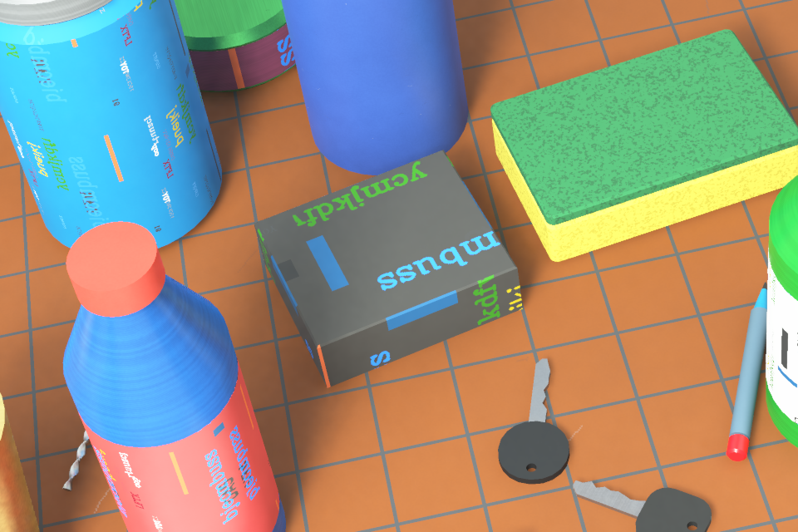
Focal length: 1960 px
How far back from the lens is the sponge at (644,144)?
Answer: Roughly 82.3 centimeters.
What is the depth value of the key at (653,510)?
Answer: Roughly 73.6 centimeters.
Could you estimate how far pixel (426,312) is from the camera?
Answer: Roughly 78.9 centimeters.
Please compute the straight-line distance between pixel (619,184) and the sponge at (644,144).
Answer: Roughly 2.5 centimeters.
